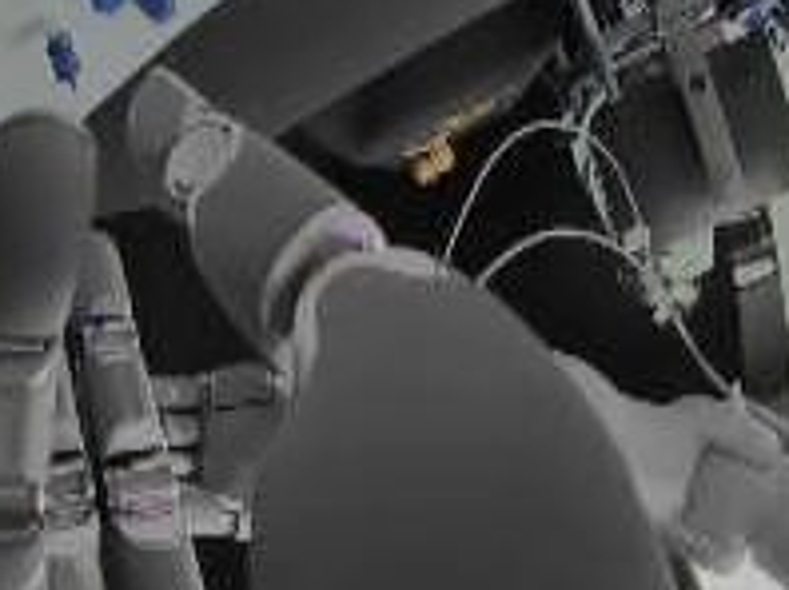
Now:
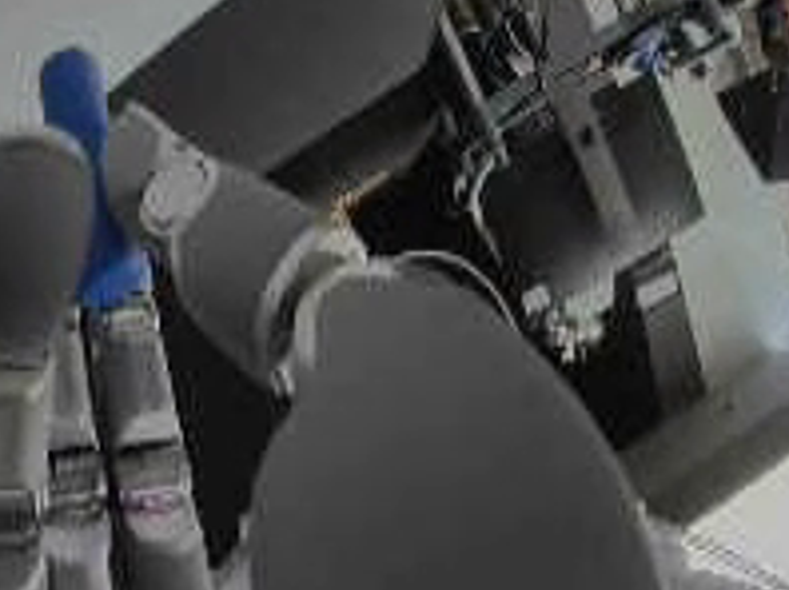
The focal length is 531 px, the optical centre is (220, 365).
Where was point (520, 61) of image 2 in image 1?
[632, 4]
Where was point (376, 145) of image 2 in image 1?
[486, 71]
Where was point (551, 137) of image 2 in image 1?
[662, 80]
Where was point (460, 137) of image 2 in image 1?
[571, 70]
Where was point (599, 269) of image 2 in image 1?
[700, 223]
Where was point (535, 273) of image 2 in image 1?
[638, 212]
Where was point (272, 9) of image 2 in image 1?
out of view
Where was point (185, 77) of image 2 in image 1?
out of view
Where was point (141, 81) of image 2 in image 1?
out of view
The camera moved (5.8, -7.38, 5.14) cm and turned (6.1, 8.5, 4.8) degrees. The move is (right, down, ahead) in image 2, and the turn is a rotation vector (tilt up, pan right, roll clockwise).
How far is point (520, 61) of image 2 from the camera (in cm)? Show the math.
In image 1: (632, 4)
Lens distortion: too large to triangulate
Estimated depth ≈ 150.3 cm
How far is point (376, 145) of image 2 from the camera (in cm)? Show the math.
In image 1: (486, 71)
Lens distortion: too large to triangulate
Estimated depth ≈ 124.7 cm
